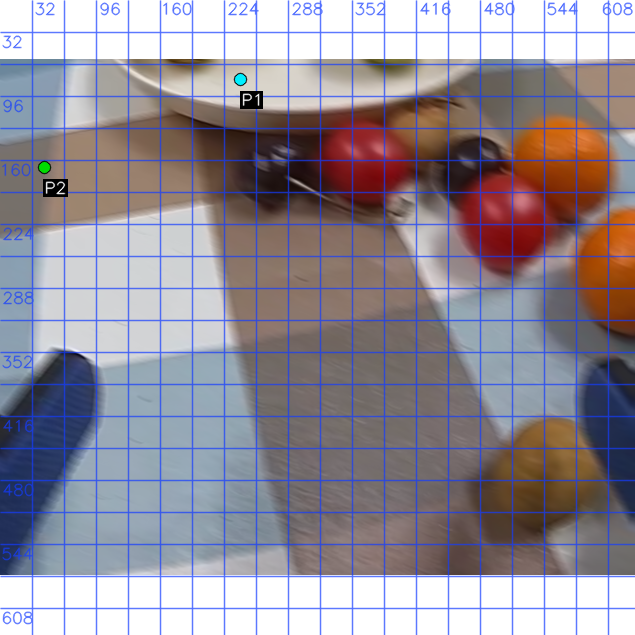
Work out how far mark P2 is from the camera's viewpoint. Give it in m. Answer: 0.223 m
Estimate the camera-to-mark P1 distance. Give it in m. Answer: 0.256 m
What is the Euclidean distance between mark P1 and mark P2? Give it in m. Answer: 0.102 m
